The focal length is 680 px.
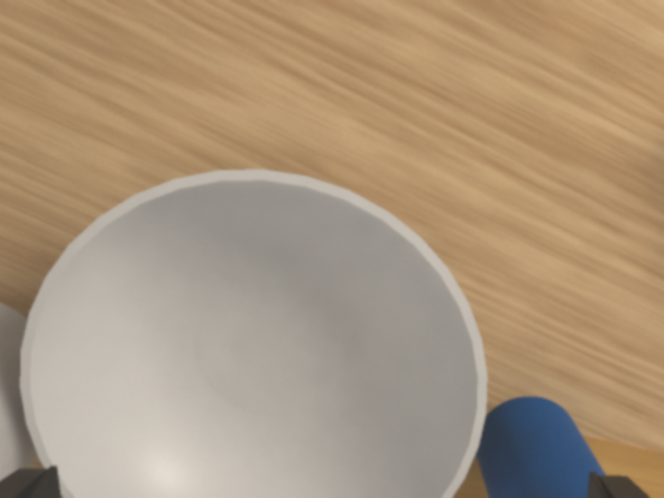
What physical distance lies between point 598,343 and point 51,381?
0.192 meters

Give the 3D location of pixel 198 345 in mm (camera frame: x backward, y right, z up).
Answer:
(-251, -49, -35)

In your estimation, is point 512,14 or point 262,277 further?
point 262,277

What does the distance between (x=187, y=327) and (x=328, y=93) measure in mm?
98

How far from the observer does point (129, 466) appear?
0.242 meters

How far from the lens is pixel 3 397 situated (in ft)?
0.726

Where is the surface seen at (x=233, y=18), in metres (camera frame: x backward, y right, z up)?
(-0.224, -0.032, 0.075)

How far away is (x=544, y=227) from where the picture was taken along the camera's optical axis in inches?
9.41

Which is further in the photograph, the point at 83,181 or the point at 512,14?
the point at 83,181

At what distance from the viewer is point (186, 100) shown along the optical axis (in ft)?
0.760

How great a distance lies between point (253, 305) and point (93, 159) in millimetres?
74

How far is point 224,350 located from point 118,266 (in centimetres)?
5.1

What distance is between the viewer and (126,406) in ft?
0.805

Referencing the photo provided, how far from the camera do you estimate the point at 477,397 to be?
0.209m

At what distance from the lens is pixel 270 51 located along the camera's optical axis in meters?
0.226

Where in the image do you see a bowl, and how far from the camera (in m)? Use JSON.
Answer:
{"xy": [252, 349], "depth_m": 0.250}

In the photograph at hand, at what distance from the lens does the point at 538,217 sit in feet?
0.781
